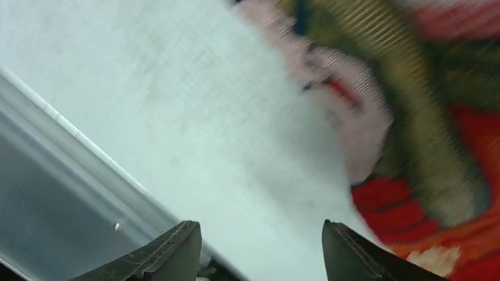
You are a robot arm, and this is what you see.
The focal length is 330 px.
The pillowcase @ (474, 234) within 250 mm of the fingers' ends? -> yes
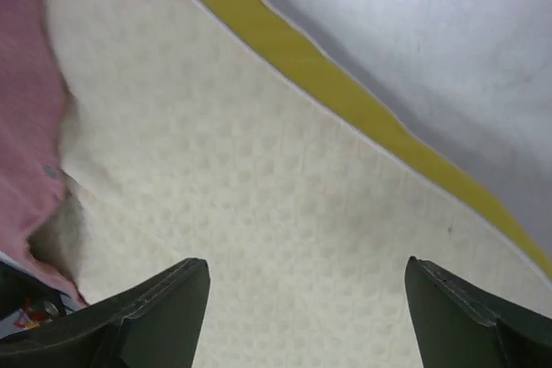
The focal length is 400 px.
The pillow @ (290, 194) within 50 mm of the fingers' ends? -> no
